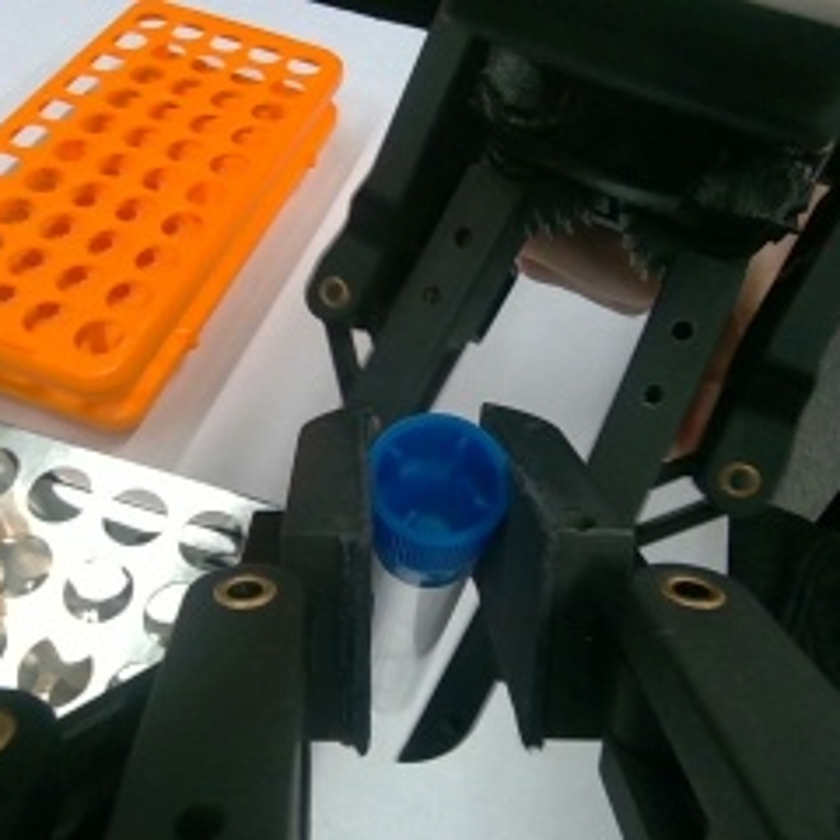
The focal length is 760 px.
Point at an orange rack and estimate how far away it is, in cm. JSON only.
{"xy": [57, 264], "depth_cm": 30.4}
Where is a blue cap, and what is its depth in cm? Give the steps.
Location: (439, 463)
Edge pixels: (441, 414), (441, 586)
Apparent size = 586 - 414 = 172 px
Physical size ≈ 2.2 cm
Distance from the camera = focal length × physical size / apparent size = 760 × 2.2 / 172 = 9.7 cm
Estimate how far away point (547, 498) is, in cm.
8.3
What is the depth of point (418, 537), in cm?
9.5
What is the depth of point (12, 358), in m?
0.28
